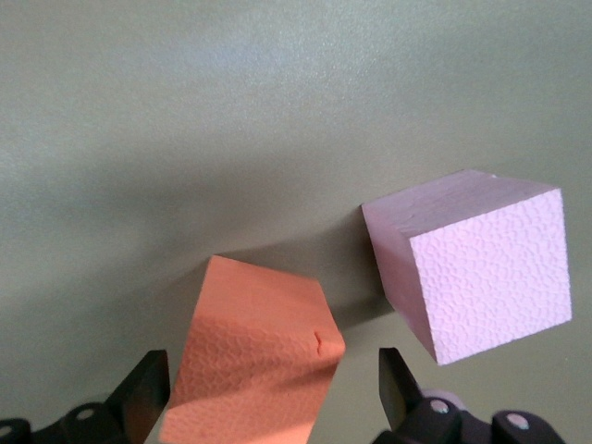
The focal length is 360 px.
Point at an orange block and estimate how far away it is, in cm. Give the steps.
Position in the image: (265, 346)
Opposite edges: (185, 345), (328, 386)
Size in pixels = sqrt((328 - 185)**2 + (386 - 345)**2) = 149 px
True size ~ 5.7 cm
Distance = focal length * true size / size in pixels = 360 * 5.7 / 149 = 13.8 cm
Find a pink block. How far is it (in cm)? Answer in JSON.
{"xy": [469, 242], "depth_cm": 13.1}
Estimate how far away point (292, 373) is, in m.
0.134
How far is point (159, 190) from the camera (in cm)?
17.2
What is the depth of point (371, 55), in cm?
16.6
